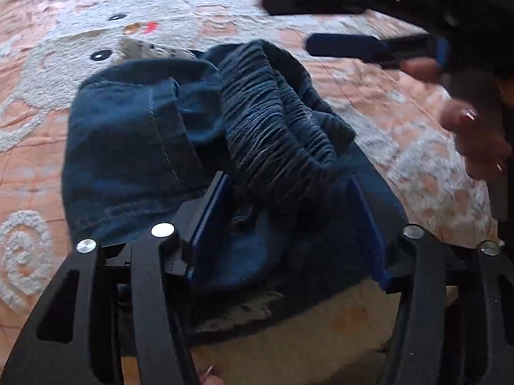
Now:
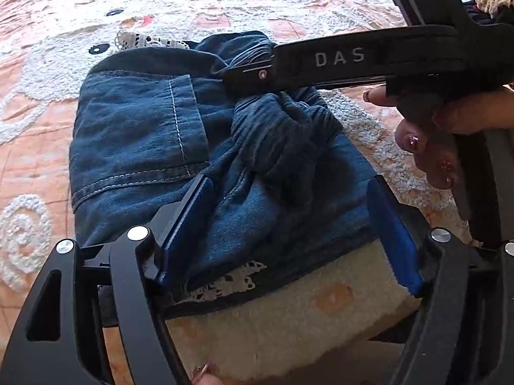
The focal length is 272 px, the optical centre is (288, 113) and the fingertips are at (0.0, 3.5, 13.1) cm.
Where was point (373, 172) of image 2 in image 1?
[389, 192]
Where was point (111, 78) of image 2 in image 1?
[105, 89]
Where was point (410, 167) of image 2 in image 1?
[426, 186]
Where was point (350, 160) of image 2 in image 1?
[367, 180]
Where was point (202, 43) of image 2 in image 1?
[209, 53]
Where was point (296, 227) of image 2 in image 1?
[311, 253]
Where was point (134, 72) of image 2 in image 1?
[127, 84]
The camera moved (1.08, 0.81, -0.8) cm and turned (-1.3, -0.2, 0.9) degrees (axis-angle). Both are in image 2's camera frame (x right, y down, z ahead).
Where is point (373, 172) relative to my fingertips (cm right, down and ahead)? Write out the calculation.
Same point in image 1: (389, 192)
Lens distortion: too large to triangulate
Depth ≈ 17.1 cm
Right of the camera ≈ 5.6 cm
Down from the camera ≈ 3.9 cm
Offset = (right, down, depth) − fingertips = (5.6, 3.9, 17.1) − (0.0, 3.5, 13.1) = (5.6, 0.4, 4.0) cm
Between the fingers? no
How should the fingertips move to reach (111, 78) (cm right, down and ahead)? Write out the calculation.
Same point in image 1: (105, 89)
Lens distortion: too large to triangulate
Depth ≈ 15.3 cm
Right of the camera ≈ -11.8 cm
Down from the camera ≈ -2.3 cm
Offset = (right, down, depth) − fingertips = (-11.8, -2.3, 15.3) − (0.0, 3.5, 13.1) = (-11.8, -5.8, 2.2) cm
Between the fingers? no
